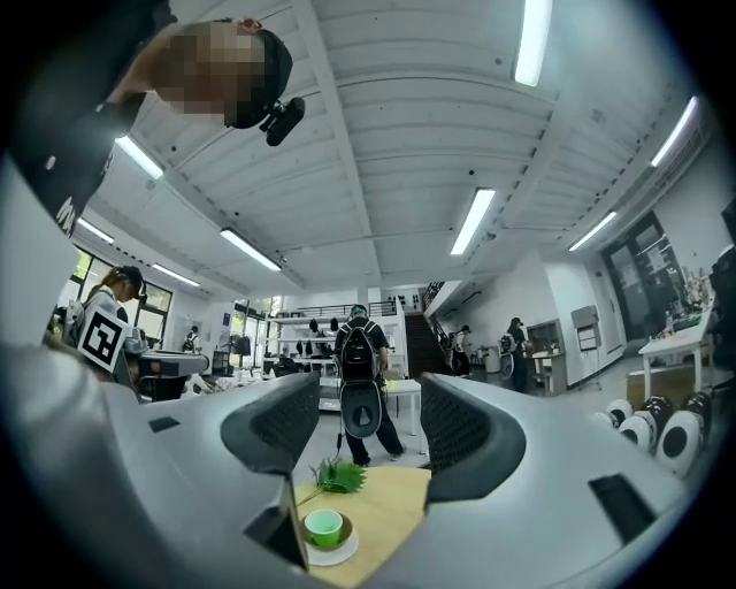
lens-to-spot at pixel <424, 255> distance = 3.2 meters
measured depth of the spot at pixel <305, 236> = 2.6 meters
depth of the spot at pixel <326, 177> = 1.7 meters
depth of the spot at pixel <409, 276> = 3.9 meters
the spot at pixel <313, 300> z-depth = 5.0 meters
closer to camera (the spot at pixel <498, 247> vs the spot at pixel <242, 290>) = the spot at pixel <498, 247>
